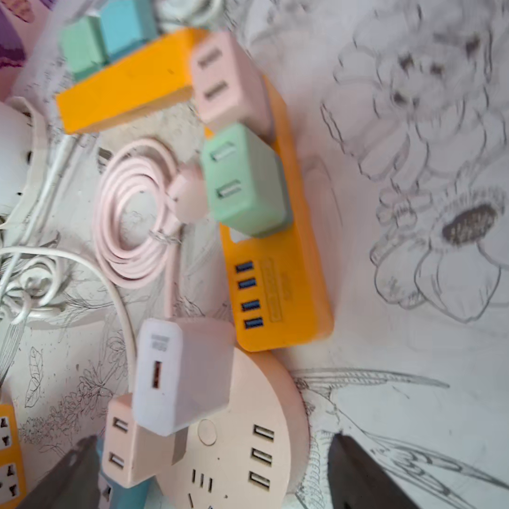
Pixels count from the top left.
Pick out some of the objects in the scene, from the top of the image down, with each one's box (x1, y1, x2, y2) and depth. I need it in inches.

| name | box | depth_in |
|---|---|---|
| green usb charger | [60, 15, 108, 82] | 10.7 |
| orange plug adapter | [56, 28, 208, 134] | 8.7 |
| pink usb charger | [191, 32, 274, 142] | 6.0 |
| green usb charger | [201, 123, 292, 238] | 5.5 |
| coiled pink cable | [93, 138, 182, 318] | 10.4 |
| white usb charger | [133, 318, 235, 436] | 6.0 |

